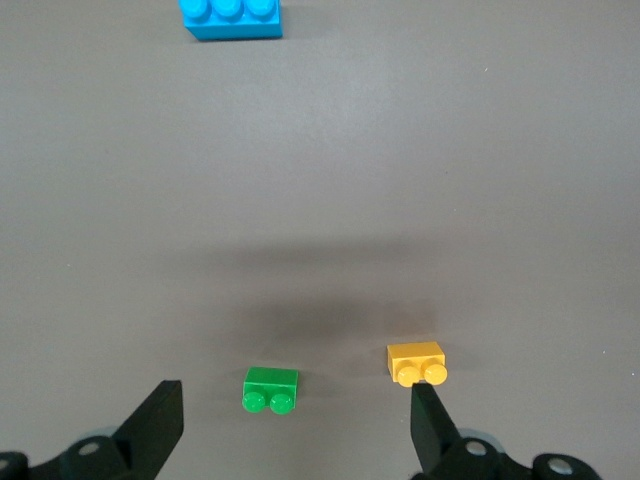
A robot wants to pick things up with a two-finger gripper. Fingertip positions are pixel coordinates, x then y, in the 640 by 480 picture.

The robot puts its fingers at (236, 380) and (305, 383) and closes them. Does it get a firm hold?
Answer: Yes

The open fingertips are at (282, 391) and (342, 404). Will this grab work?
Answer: No

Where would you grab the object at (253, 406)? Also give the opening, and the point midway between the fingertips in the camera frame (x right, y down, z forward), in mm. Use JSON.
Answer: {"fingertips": [[240, 380], [300, 395]], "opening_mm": 76, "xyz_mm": [-64, 175, 471]}

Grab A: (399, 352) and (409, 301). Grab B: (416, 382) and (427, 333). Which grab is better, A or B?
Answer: B

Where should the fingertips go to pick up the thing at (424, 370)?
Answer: [[384, 361], [445, 358]]

